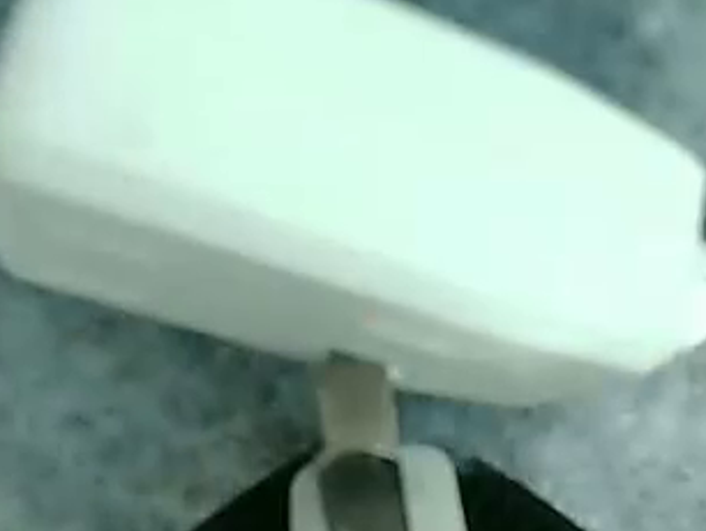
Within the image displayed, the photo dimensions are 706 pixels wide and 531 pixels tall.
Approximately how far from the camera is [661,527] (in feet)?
0.383

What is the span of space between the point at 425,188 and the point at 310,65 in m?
0.012

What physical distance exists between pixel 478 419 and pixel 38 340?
4.5 cm

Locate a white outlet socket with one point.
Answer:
(338, 169)

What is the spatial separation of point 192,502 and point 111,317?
2.6 cm

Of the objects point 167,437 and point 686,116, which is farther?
point 167,437

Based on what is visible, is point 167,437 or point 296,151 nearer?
point 296,151

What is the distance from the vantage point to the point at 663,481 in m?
0.112

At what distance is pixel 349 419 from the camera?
8.9 cm

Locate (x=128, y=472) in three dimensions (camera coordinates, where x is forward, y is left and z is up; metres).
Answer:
(0.117, 0.024, -0.022)

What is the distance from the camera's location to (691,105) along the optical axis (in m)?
0.085

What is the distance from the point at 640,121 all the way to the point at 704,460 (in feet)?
0.142

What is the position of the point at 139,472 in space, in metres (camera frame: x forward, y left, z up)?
(0.117, 0.023, -0.022)

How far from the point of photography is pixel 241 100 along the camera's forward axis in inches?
2.85

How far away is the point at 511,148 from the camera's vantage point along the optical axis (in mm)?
76

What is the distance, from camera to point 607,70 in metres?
0.084

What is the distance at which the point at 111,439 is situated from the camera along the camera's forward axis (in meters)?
0.114

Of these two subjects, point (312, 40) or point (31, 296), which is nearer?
point (312, 40)
